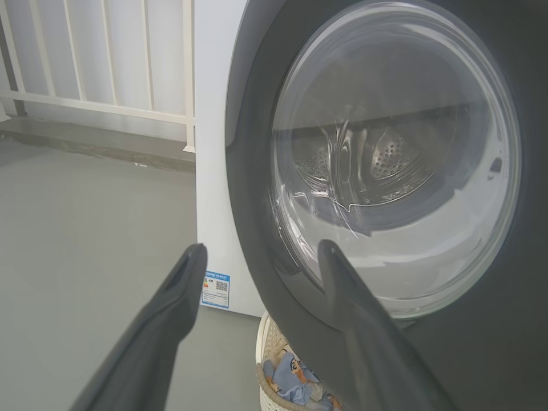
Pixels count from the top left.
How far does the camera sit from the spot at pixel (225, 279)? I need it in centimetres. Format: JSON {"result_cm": 61.5}
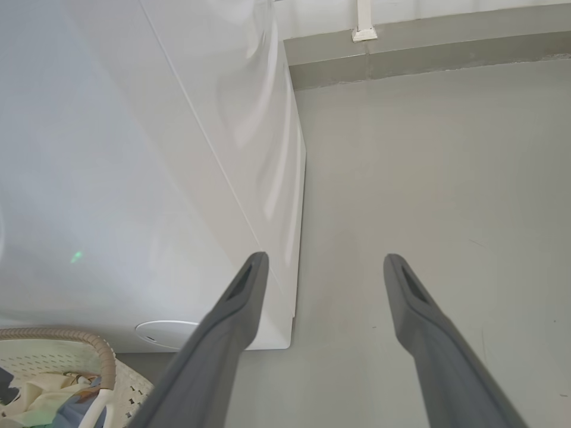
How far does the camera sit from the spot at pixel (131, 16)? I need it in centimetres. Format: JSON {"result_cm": 13.0}
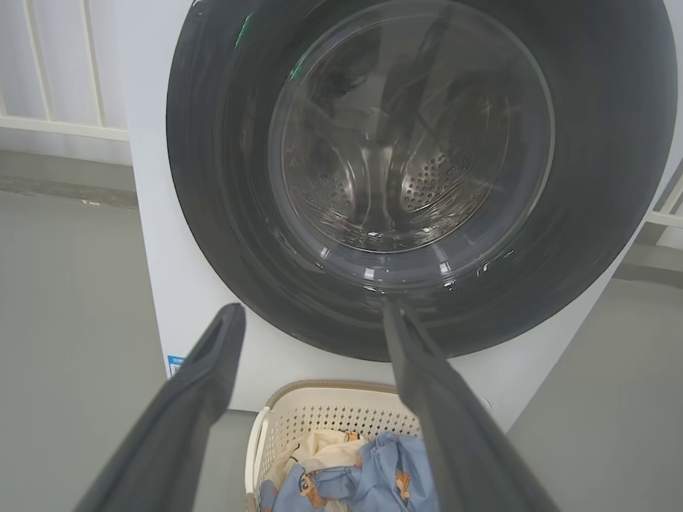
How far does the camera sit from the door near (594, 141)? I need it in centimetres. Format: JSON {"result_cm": 33.0}
